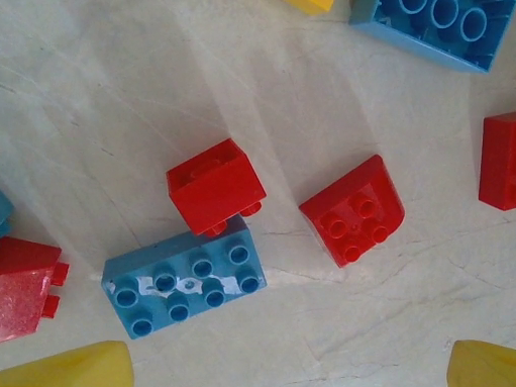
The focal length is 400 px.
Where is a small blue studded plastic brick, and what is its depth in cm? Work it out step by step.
Position in the image: (168, 281)
Endpoints: (168, 238), (195, 314)
Span in pixels = sqrt((195 - 168)**2 + (314 - 238)**2) = 81 px
Real span ~ 3.6 cm
Distance = focal length * real span / span in pixels = 400 * 3.6 / 81 = 17.8 cm
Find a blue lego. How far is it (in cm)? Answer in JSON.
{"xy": [444, 15], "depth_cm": 16.1}
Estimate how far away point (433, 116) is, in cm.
20.0
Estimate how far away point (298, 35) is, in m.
0.17
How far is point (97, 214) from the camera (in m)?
0.17
